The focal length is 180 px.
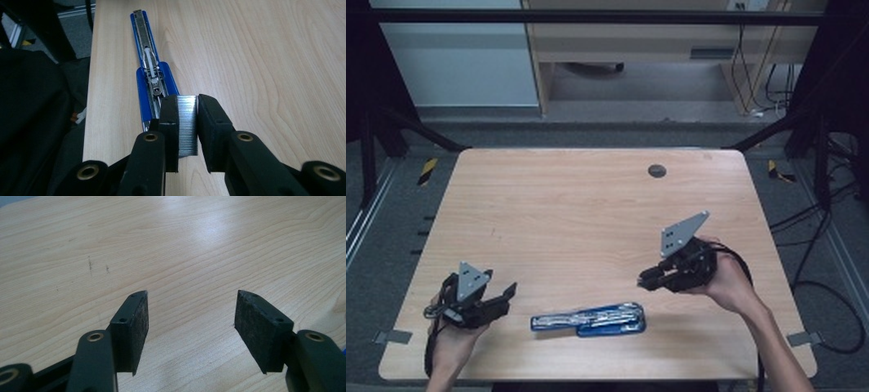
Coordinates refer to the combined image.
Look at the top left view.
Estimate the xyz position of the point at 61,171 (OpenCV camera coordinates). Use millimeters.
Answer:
(-168, 112, 267)

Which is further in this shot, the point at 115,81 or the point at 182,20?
the point at 182,20

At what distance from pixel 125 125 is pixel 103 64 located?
11.1 cm

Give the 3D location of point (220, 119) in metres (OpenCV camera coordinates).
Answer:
(0.020, 0.009, 0.075)

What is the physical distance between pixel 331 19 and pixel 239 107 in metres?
0.223

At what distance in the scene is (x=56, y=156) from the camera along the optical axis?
0.912ft

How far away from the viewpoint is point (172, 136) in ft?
0.246

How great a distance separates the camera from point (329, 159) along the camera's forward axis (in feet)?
0.646

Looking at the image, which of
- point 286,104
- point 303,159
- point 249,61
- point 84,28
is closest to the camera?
point 303,159

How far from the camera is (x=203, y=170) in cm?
20.1

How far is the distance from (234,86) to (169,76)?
3.59 inches

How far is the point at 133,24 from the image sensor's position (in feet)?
0.856

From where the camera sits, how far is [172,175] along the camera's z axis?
202 mm

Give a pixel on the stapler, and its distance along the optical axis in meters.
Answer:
(151,77), 0.226 meters

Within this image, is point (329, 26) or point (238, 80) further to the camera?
point (329, 26)

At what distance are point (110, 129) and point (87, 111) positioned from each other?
45 mm

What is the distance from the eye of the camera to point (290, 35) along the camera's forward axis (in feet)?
0.903

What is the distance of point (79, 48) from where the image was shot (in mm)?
1128
